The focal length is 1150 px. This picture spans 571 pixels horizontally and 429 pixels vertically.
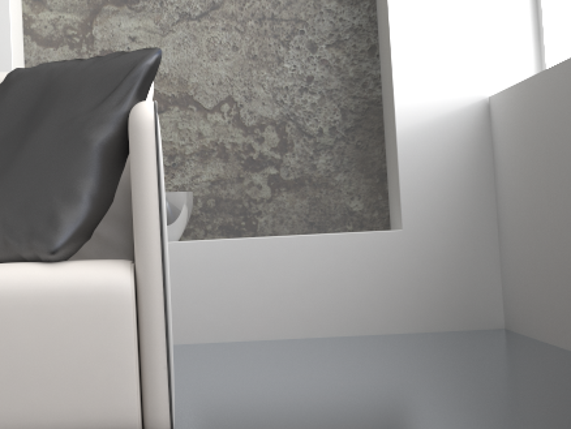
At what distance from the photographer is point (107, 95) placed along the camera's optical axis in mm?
2130

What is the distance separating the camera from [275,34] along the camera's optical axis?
466 cm

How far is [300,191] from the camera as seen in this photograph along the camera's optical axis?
4655mm

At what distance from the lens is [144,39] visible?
463cm

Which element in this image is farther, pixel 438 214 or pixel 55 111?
pixel 438 214

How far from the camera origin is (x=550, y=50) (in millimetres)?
4380

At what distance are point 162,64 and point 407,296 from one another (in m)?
1.34

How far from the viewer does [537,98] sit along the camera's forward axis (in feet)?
12.4

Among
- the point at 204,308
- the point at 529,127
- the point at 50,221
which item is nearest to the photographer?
the point at 50,221

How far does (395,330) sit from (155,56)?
247cm

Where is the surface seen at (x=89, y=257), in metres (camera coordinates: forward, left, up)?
(2.37, 0.41, -0.09)

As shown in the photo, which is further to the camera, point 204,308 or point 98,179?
point 204,308

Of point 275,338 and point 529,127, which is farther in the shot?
point 275,338

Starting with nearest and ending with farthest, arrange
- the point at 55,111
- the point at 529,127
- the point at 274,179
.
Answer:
the point at 55,111 → the point at 529,127 → the point at 274,179

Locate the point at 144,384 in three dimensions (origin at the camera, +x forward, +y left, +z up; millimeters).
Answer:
(1984, 245, -292)

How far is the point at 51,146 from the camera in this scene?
2146 millimetres

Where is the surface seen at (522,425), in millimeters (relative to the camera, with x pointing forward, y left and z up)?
(2383, -470, -421)

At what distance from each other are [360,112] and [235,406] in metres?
2.13

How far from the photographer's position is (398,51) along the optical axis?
173 inches

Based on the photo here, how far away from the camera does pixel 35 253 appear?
2016 millimetres

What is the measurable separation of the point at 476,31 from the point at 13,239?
2740 mm

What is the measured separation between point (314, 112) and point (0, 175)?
255 cm

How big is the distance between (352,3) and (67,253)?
2903 millimetres
